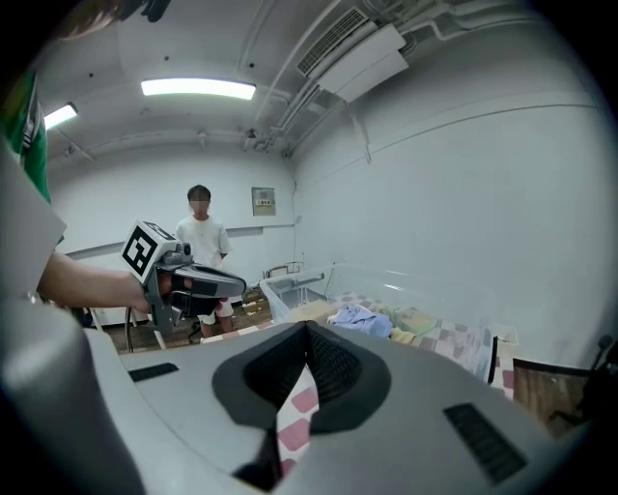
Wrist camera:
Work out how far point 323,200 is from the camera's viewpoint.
227.2 cm

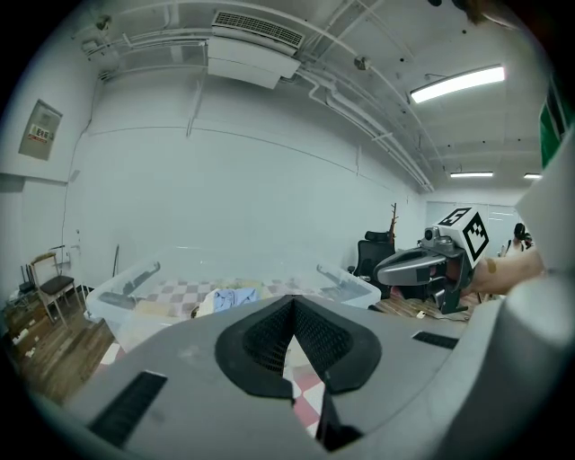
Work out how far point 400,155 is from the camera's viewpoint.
208.0 cm

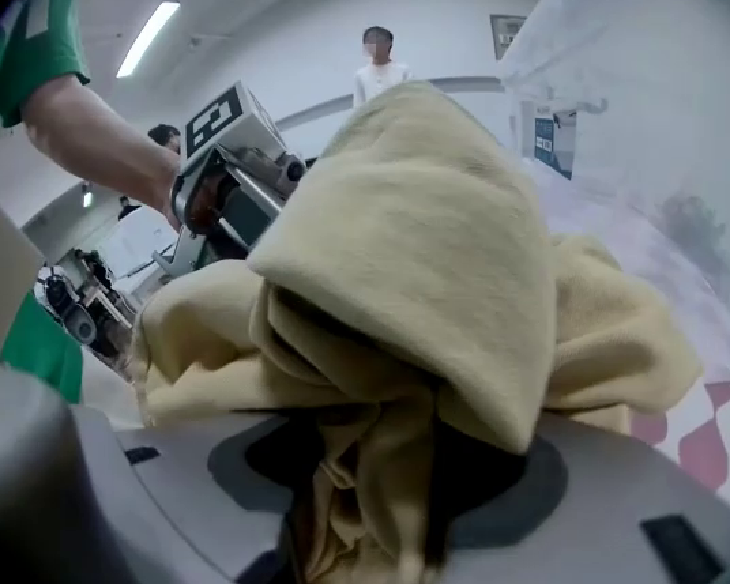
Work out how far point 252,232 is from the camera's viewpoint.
10.4 cm

